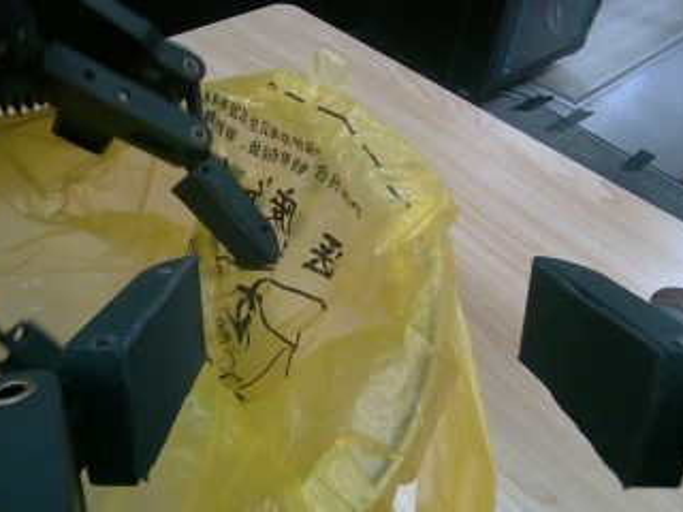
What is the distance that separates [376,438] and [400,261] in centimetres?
4.9

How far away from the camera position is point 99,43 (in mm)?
135

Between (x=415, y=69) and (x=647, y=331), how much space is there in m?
1.494

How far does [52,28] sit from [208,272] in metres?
0.091

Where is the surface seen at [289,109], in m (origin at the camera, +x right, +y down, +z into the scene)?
(-0.018, -0.049, 0.155)

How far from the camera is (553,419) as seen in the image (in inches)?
10.19

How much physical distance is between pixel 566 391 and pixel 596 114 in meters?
1.788

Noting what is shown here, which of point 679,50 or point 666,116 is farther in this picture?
point 679,50

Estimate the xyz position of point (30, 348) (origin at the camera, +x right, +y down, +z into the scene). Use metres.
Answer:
(-0.076, 0.023, 0.110)

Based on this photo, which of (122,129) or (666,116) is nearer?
(122,129)

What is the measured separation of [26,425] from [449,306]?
0.091 metres

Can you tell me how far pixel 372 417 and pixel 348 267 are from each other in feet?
0.178

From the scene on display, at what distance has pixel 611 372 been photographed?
0.074 meters

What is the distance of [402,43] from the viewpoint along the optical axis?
1.407 meters

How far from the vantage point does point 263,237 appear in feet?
0.503

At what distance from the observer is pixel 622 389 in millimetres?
72

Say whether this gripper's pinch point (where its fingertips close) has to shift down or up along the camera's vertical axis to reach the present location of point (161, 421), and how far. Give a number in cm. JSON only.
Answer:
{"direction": "down", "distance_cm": 2.0}

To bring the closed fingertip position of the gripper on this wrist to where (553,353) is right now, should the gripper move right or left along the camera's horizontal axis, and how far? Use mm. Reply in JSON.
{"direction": "right", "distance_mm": 35}

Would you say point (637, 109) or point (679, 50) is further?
point (679, 50)

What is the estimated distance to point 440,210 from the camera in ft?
0.439

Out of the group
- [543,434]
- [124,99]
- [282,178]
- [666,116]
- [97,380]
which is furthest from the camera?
[666,116]

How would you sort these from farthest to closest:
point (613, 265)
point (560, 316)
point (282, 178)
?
point (613, 265) > point (282, 178) > point (560, 316)

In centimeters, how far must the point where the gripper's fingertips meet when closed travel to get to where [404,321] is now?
1.4

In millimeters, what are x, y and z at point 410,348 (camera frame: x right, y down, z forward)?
(16, 21, 106)

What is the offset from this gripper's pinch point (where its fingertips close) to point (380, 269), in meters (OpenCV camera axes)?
(0.006, -0.003, 0.016)

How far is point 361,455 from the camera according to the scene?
8.9 centimetres

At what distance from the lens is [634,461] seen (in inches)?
2.76
